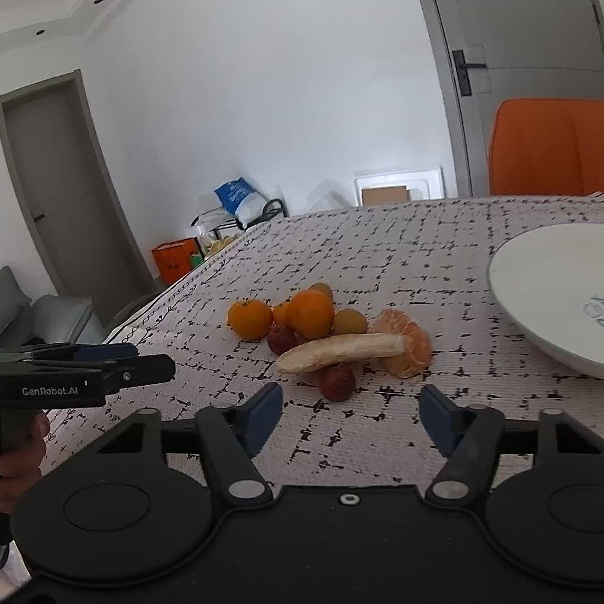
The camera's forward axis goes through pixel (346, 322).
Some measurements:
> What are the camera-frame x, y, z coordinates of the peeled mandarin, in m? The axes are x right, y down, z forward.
(0.038, 0.023, 0.227)
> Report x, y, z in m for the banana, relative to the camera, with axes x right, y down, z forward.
(-0.006, 0.030, 0.223)
